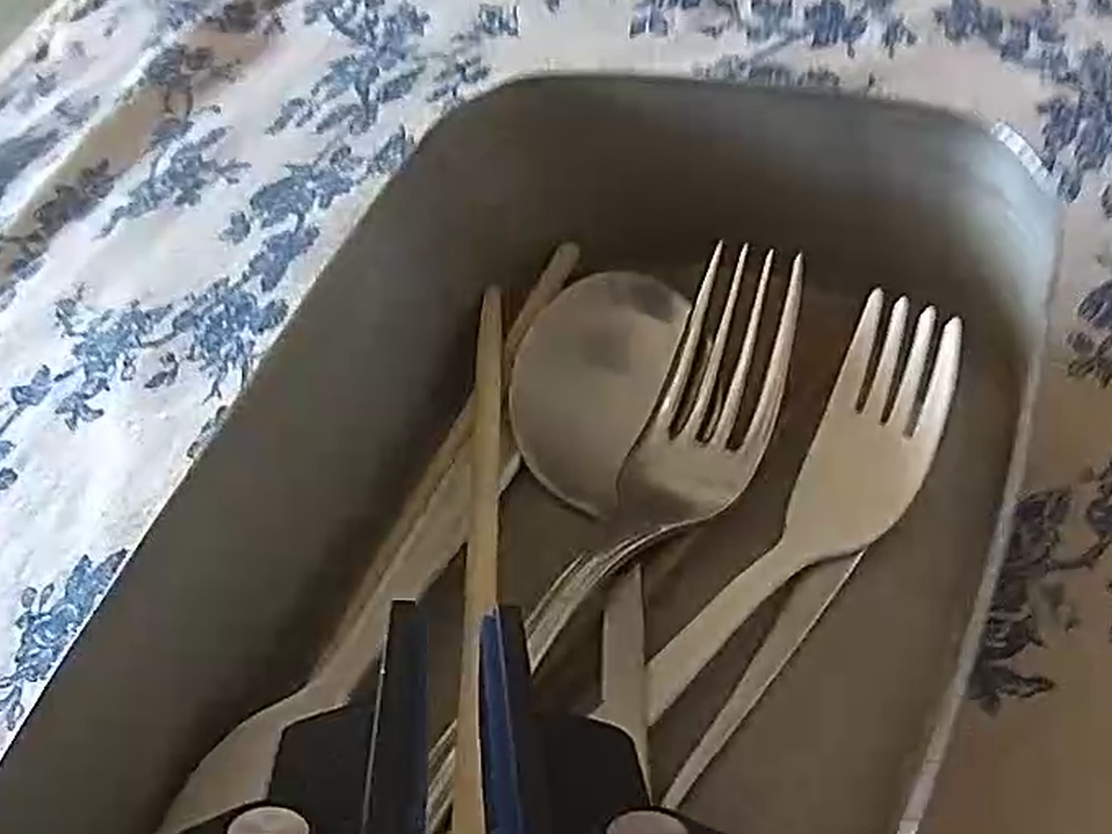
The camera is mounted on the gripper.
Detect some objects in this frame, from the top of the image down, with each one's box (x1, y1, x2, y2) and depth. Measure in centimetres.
silver metal fork: [430, 245, 803, 827]; 18.5 cm
silver metal spoon: [510, 271, 690, 782]; 19.4 cm
white plastic fork: [648, 289, 962, 798]; 16.9 cm

